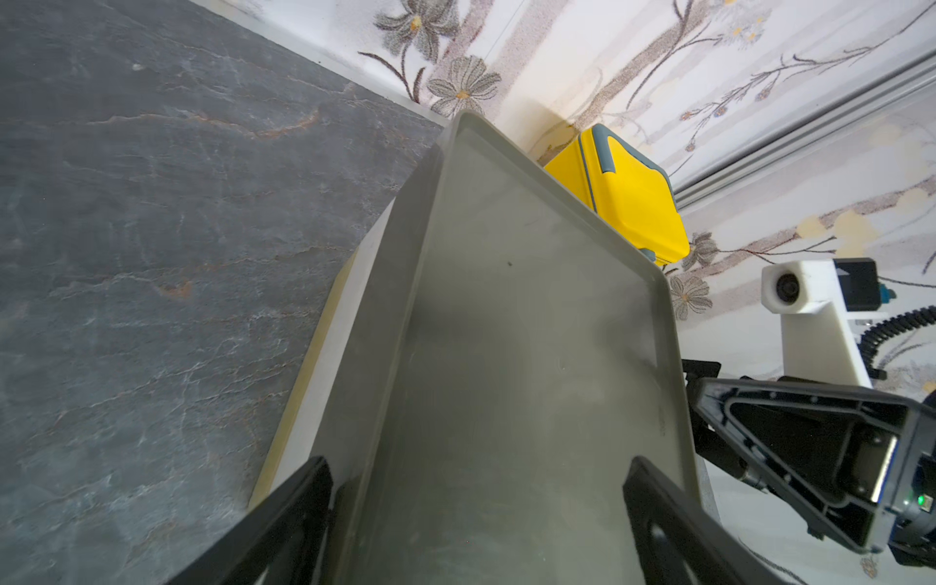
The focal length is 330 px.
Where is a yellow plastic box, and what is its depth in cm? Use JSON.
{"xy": [609, 175], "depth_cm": 41.3}
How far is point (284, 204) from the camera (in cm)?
30.8
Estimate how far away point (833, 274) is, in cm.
18.9
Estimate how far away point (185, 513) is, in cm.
21.0
